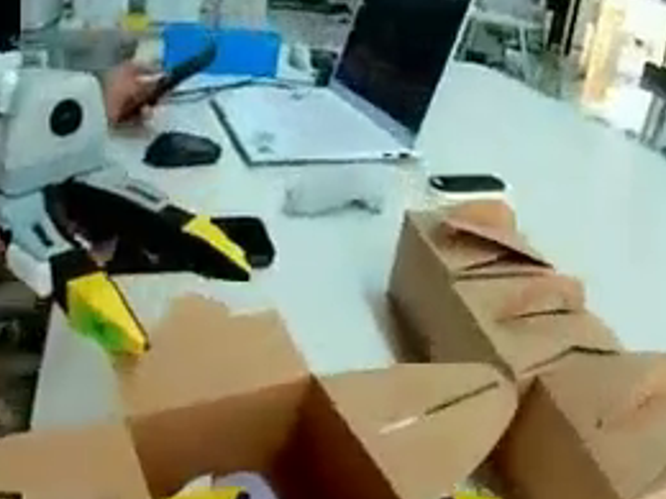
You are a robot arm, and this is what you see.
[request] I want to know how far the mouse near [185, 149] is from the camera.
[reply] Roughly 0.670 m.
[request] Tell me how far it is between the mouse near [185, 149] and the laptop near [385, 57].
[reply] Best guess: 0.389 m.
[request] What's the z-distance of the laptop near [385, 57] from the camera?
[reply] 0.862 m, roughly.
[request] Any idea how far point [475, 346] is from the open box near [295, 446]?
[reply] It comes to 0.128 m.
